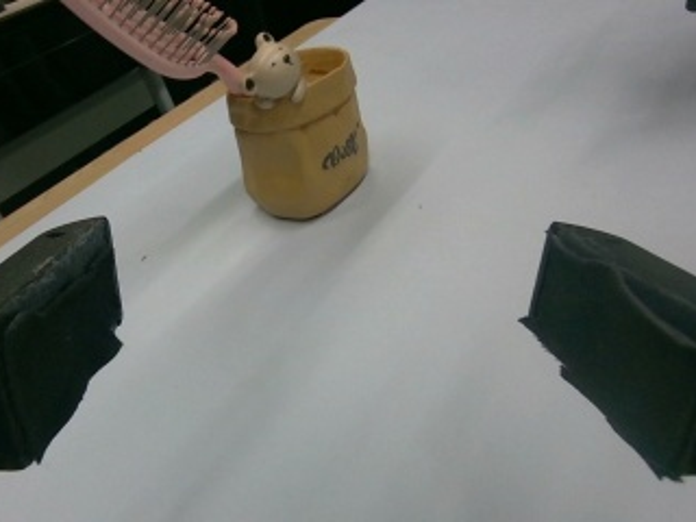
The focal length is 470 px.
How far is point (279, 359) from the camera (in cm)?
21.7
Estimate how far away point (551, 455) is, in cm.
15.7
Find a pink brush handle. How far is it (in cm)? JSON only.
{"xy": [157, 61], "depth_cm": 19.8}
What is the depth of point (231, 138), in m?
0.42
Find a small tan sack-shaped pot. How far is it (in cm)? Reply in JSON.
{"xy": [303, 140], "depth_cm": 26.0}
